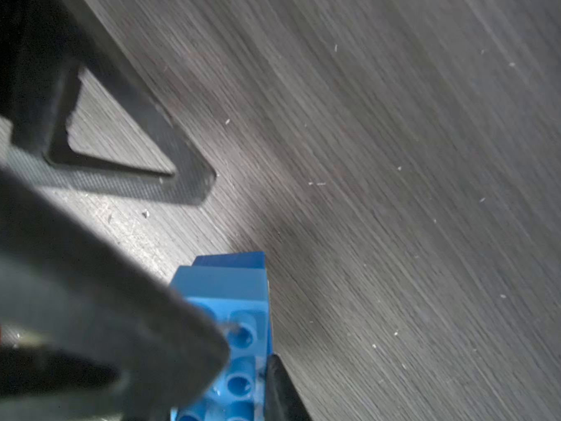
What's the camera depth reading for pixel (x=478, y=192)?

Approximately 6.4 inches.

Estimate how far from the lens pixel (x=384, y=332) is.

Approximately 7.0 inches.

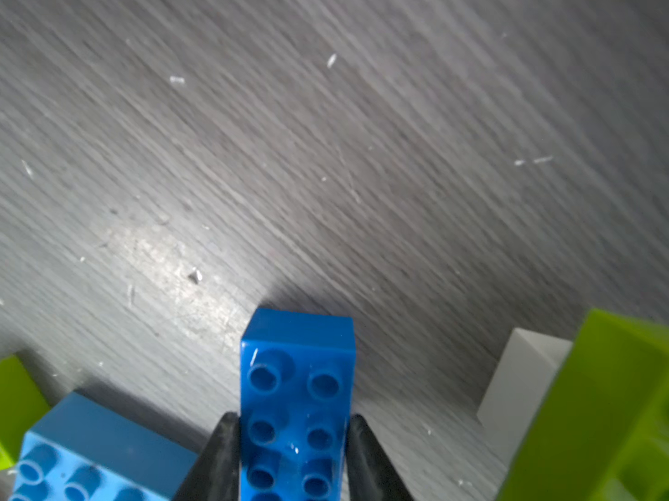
What's the camera depth reading for pixel (x=449, y=449)?

Approximately 4.3 inches.

Estimate how far from the lens pixel (x=638, y=49) is.

Approximately 3.1 inches.

